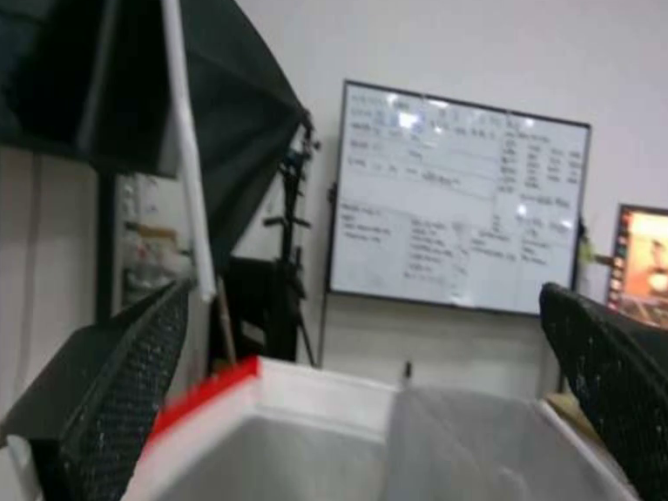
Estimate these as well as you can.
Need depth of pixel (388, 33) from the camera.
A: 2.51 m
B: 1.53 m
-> A
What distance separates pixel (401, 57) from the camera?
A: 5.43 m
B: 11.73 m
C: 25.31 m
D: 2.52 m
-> D
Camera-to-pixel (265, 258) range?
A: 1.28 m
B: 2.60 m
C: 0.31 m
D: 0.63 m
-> B
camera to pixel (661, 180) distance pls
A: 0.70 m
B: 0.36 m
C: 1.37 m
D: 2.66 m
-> D
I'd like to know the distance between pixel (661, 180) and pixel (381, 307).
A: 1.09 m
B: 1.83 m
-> B
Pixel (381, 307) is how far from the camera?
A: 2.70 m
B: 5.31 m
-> A
